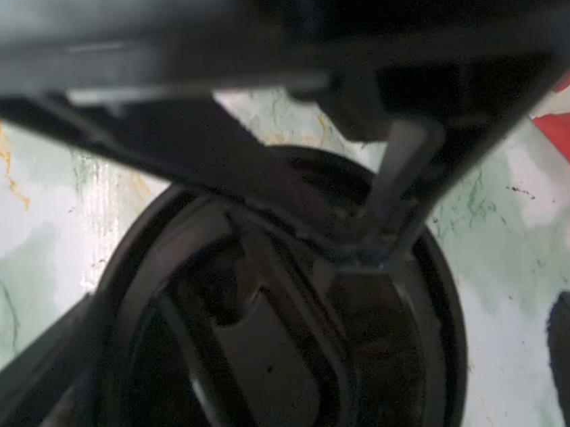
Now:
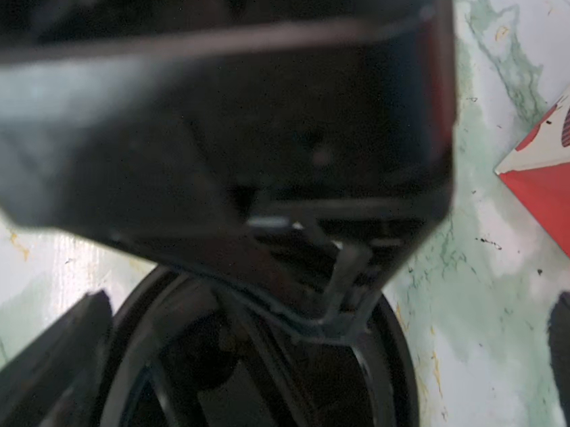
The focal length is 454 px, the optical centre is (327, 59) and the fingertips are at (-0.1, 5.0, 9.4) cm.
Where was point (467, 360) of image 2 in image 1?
[496, 312]
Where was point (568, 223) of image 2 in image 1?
out of view
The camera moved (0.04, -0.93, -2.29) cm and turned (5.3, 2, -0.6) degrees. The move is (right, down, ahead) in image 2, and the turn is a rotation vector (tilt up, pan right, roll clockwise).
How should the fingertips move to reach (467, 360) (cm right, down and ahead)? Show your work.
Match in image 1: (496, 312)
Lens distortion: small
Corrected for the turn = (496, 312) rotated by (-5.3, -2, 0.6) degrees = (484, 368)
Shift in x = 484 - 467 = 17 px
Pixels from centre = 484 - 327 = 157 px
Depth = (focal length * move right - pixels from centre * move ahead) / shift = (454 * 0.04 - 157 * (-2.29)) / 17 = (18.16 - (-359.53)) / 17 = 377.69 / 17 = 22.2 cm
Right of the camera ≈ 6.8 cm
Down from the camera ≈ 13.8 cm
Offset = (right, down, depth) - fingertips = (6.8, 13.8, 22.2) - (-0.1, 5.0, 9.4) = (6.9, 8.8, 12.8) cm
Between the fingers? no
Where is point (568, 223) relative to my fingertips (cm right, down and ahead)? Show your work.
Match in image 1: out of view, so can't triangulate
Depth ≈ 23.1 cm
Right of the camera ≈ 12.2 cm
Down from the camera ≈ 7.9 cm
Offset = (right, down, depth) - fingertips = (12.2, 7.9, 23.1) - (-0.1, 5.0, 9.4) = (12.3, 2.9, 13.7) cm
Between the fingers? no
